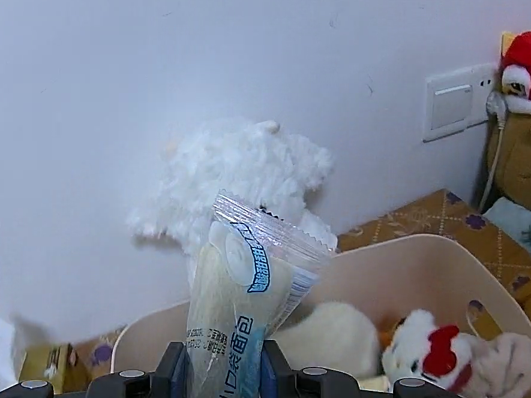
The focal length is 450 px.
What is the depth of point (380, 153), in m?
0.51
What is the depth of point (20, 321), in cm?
44.0
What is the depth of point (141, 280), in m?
0.48
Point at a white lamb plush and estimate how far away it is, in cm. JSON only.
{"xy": [262, 165], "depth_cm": 33.4}
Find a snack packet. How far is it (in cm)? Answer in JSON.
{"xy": [259, 265], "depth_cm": 14.9}
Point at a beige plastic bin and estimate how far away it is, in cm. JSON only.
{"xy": [389, 279], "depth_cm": 38.1}
